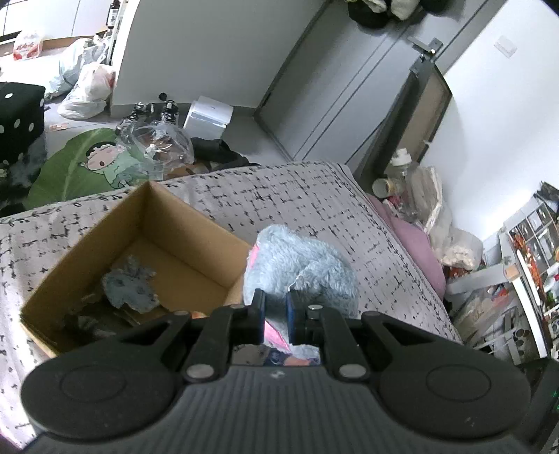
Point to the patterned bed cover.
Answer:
[297,196]

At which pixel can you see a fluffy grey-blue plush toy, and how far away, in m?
(297, 265), 0.153 m

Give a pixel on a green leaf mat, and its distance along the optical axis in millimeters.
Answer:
(80, 164), 734 millimeters

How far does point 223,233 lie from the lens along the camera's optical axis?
9.96 inches

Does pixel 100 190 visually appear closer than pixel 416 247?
No

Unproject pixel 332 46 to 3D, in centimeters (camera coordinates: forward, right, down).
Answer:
(101.0, 27.2, -91.6)

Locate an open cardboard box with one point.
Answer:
[87,251]

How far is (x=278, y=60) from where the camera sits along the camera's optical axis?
3.917ft

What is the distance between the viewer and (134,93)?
921 millimetres

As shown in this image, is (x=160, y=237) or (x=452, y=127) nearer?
(x=160, y=237)

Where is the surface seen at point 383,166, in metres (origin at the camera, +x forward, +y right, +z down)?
(0.691, 0.308, -0.195)

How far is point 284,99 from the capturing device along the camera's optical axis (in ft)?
4.294

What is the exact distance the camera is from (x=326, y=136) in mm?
1186

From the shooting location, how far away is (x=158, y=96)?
101.2 centimetres

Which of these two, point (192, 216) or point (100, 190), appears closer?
point (192, 216)

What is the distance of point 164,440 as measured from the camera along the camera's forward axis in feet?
0.112

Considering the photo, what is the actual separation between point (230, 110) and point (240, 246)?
1.099m

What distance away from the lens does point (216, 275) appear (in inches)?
11.59

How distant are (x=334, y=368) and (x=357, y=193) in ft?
1.897

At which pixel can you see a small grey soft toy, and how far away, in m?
(129, 285), 0.226 m

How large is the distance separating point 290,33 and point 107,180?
112.5cm

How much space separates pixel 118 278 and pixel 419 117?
86.8 centimetres
